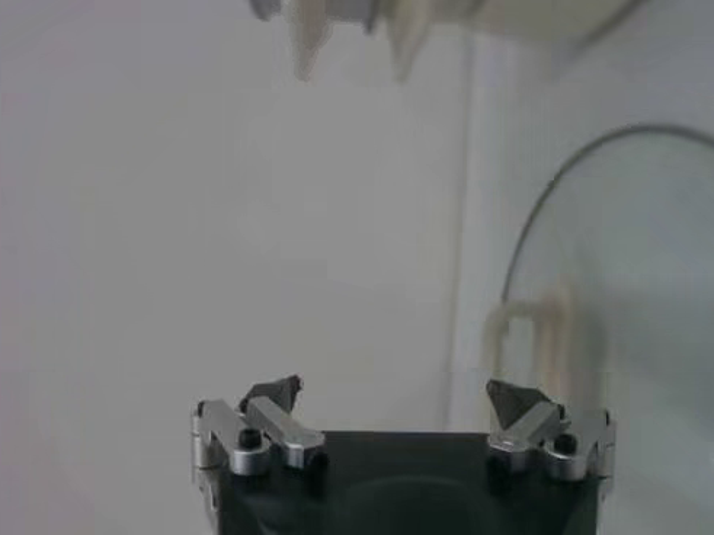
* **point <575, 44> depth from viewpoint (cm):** 31.3
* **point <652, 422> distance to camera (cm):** 23.7
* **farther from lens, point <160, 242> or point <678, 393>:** point <160, 242>
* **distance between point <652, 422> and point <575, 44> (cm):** 24.1
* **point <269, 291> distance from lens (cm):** 55.5
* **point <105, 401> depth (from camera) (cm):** 54.4
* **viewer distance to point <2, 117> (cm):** 53.7
